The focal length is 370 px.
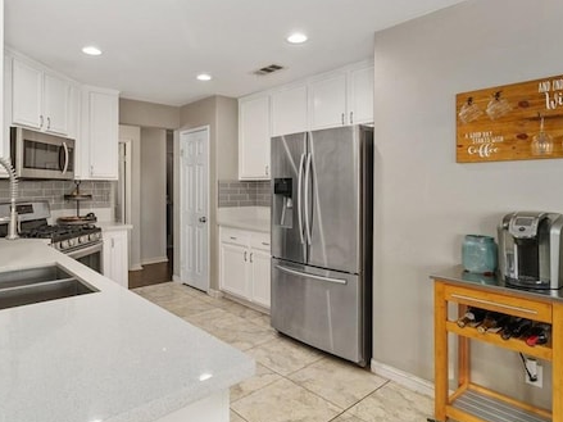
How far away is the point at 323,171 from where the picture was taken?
283cm

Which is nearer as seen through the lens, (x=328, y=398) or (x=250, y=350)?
(x=328, y=398)

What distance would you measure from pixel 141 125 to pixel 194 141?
0.67m

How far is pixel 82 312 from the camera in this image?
118 cm

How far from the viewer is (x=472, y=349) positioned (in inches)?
90.8

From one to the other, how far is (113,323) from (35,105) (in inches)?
108

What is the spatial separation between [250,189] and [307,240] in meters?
1.89

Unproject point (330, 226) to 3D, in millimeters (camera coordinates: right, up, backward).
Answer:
(350, -107, -2815)

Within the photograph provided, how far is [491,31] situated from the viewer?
2103mm

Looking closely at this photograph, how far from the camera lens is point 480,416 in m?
2.00

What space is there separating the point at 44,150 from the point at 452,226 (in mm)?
3140

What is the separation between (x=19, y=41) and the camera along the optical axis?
2.53 m

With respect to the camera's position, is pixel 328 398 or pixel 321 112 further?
pixel 321 112

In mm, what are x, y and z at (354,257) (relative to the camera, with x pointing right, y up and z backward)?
(505, -319, -2713)

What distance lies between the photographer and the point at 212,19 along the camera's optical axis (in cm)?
231

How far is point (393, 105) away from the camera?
2532 mm

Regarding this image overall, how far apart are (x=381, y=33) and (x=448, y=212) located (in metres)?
1.27

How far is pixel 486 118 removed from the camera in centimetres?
213

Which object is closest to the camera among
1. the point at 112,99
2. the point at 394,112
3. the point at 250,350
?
the point at 394,112

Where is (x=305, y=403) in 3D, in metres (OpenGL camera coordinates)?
(0.14, -1.15, -2.34)

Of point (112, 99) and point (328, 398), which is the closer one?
point (328, 398)

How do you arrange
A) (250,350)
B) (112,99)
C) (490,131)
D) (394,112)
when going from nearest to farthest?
(490,131), (394,112), (250,350), (112,99)

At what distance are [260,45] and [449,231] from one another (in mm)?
1842
